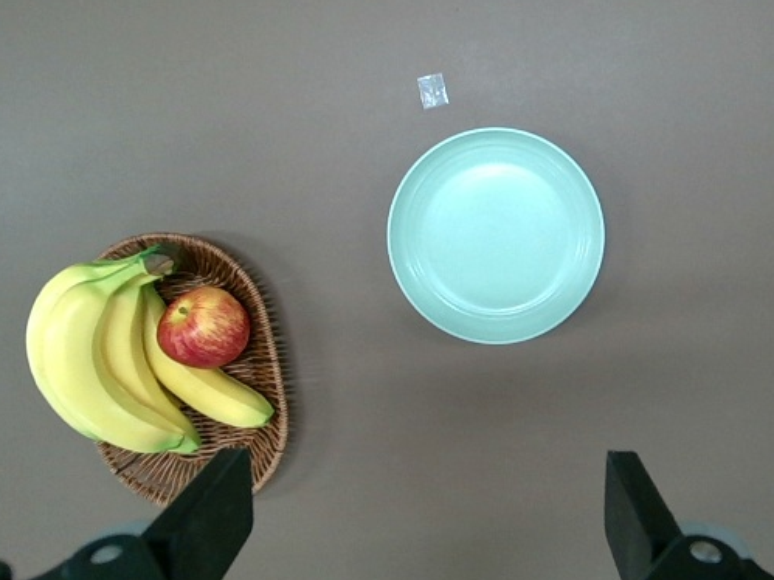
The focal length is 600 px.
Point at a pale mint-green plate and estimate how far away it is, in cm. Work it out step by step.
Location: (497, 225)
Opposite edges: (388, 235), (604, 235)
Size in the image = 604 - 388 = 216 px
Actual size ~ 19.6 cm
Depth = focal length * actual size / size in the image = 600 * 19.6 / 216 = 54.4 cm
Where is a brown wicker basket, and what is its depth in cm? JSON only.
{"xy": [155, 476], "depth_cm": 60.4}
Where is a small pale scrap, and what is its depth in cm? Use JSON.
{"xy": [430, 86], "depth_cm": 56.2}
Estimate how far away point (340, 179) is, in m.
0.58
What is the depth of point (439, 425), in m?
0.59
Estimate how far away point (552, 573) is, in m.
0.60
